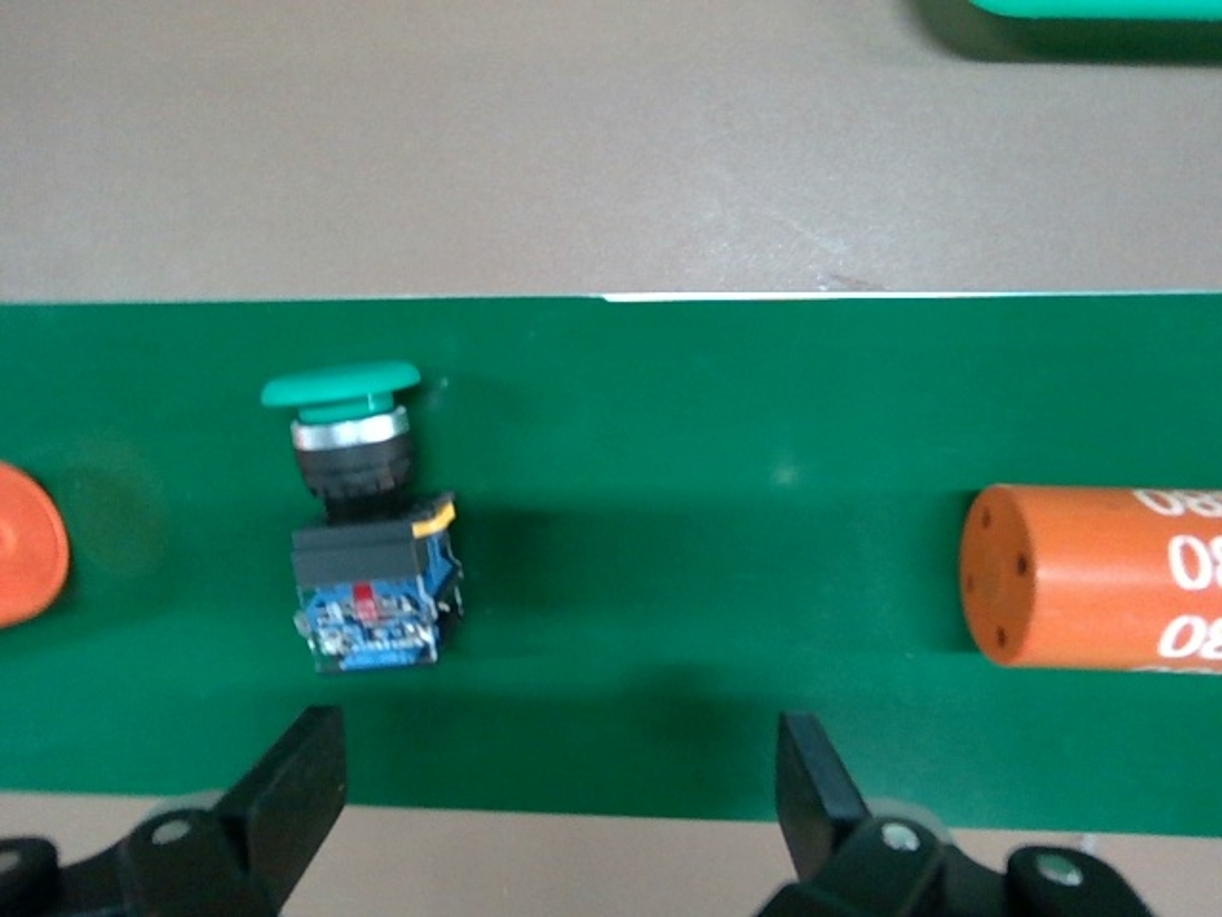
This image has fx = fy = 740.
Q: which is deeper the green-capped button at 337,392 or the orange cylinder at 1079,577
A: green-capped button
